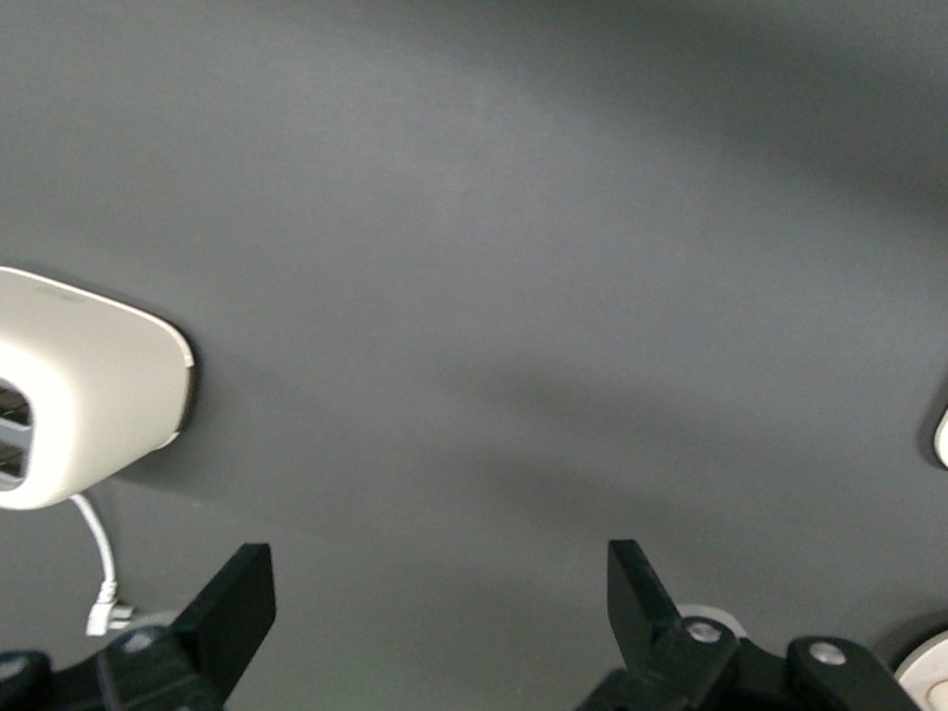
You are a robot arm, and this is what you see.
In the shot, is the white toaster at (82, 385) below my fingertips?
No.
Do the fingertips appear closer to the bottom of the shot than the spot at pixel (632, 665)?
No.
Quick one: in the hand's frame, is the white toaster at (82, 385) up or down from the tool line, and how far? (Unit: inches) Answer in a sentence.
In the wrist view, the vertical jog that puts the tool tip in line with the white toaster at (82, 385) is 0.9 inches up.
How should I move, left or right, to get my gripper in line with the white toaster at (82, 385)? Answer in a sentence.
Relative to the gripper, the white toaster at (82, 385) is on the left.
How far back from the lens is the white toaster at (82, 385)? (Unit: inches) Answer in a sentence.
The white toaster at (82, 385) is at a depth of 16.0 inches.
